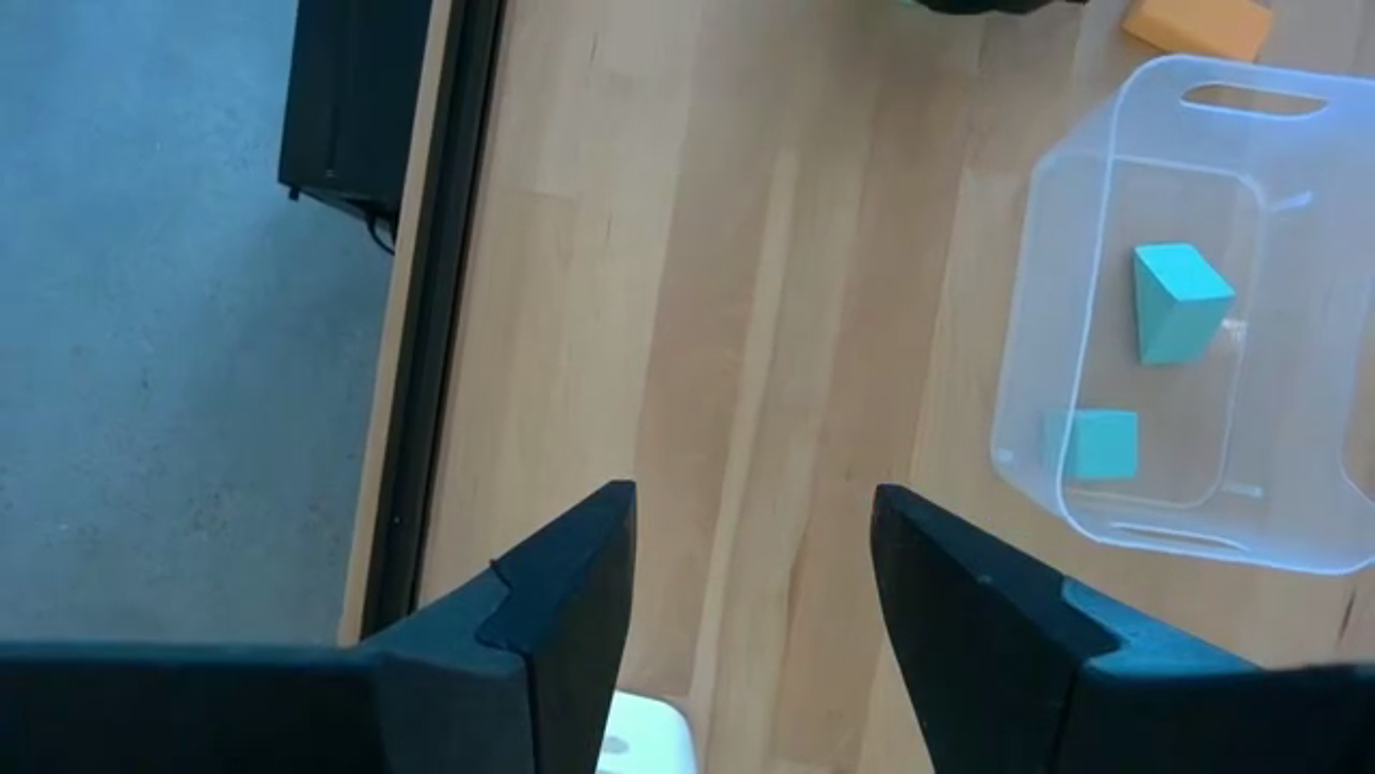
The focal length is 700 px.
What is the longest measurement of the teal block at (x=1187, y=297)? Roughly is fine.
Based on the photo, the length of the teal block at (x=1187, y=297) is estimated at 2 inches.
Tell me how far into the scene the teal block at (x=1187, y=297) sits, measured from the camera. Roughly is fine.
Measured from the camera, the teal block at (x=1187, y=297) is 13 inches away.
